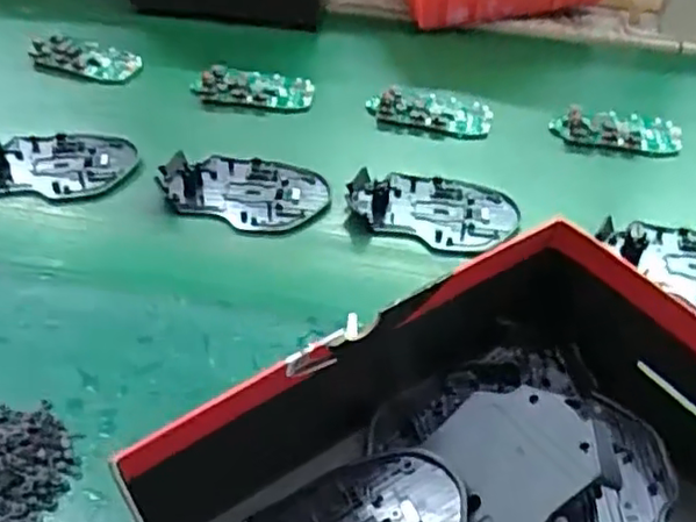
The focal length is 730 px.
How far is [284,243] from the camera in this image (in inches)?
19.19

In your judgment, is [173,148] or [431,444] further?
[173,148]

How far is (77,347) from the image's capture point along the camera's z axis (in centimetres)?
40.5

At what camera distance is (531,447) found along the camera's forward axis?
304 mm

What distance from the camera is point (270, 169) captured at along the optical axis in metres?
0.533

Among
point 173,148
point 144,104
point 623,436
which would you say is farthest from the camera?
point 144,104

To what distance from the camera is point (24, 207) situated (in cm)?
50.1

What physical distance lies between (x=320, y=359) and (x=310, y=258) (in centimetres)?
17.4

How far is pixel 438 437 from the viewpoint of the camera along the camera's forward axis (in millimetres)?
325

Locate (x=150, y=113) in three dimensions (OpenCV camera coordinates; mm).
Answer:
(-155, -115, 579)

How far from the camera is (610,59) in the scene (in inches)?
26.48

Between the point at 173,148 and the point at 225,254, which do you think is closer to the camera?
the point at 225,254

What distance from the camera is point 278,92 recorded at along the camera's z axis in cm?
60.2

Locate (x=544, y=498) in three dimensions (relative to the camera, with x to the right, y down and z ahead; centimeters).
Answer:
(7.9, 9.5, 29.0)

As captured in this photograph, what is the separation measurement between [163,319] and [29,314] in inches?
3.11

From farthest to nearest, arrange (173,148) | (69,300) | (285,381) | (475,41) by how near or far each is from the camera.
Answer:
(475,41) → (173,148) → (69,300) → (285,381)

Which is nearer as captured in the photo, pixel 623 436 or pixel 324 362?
pixel 324 362

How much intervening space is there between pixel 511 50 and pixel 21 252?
0.456m

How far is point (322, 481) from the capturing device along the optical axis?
0.326 metres

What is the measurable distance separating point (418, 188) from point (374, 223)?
0.173 ft

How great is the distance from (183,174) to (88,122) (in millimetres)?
108

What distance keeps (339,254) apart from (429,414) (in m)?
0.155

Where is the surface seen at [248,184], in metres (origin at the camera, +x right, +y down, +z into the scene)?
(-0.071, -0.054, 0.524)
